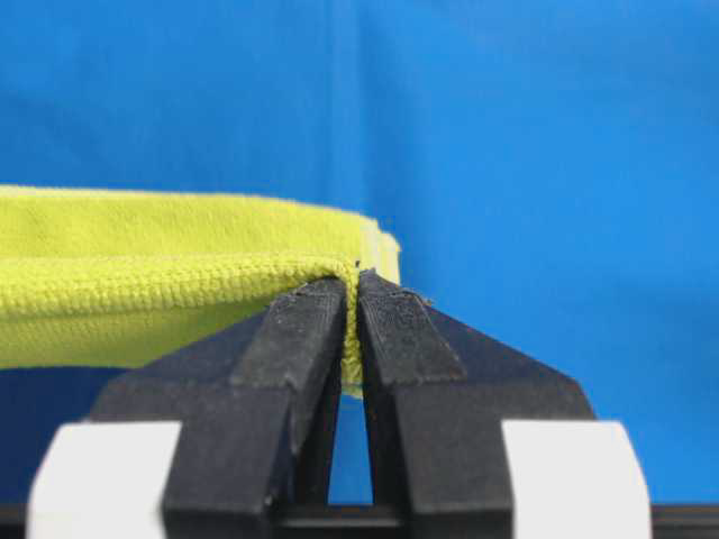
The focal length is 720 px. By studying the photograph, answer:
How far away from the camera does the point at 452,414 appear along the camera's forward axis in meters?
0.08

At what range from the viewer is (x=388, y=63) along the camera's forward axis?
231 mm

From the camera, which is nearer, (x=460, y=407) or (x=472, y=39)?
(x=460, y=407)

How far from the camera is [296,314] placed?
11.4 cm

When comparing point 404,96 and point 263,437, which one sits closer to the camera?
point 263,437

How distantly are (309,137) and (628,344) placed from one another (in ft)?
0.36

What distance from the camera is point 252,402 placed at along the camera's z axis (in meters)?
0.08

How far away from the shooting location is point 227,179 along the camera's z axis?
211mm

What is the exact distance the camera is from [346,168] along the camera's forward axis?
8.34 inches

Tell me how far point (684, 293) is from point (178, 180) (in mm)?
150

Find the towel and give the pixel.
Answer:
(169, 280)

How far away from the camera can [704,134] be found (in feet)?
0.75

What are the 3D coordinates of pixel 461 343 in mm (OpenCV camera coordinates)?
(17, 12, 108)

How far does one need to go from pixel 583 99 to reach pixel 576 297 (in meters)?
0.07

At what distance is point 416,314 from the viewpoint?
12.5 cm

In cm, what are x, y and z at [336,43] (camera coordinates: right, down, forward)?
(-0.3, -7.3, 23.5)

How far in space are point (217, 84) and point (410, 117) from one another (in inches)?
2.42
